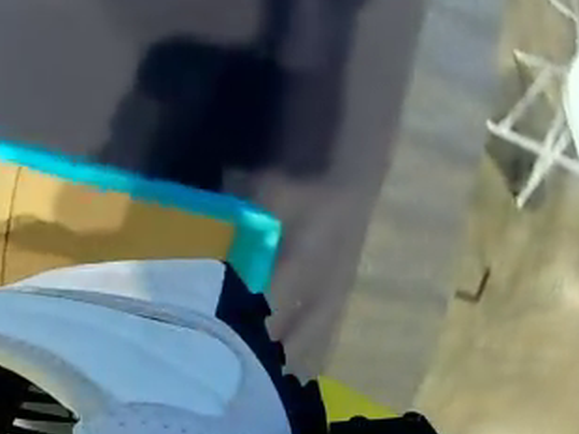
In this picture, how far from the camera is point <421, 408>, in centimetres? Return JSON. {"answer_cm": 133.7}
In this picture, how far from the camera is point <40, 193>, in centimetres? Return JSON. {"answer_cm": 30.2}
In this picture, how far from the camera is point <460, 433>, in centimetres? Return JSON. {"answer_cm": 140.9}
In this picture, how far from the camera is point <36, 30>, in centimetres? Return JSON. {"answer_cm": 28.8}
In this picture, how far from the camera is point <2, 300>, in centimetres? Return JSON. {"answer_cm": 6.9}
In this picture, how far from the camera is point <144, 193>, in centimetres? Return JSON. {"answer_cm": 19.8}
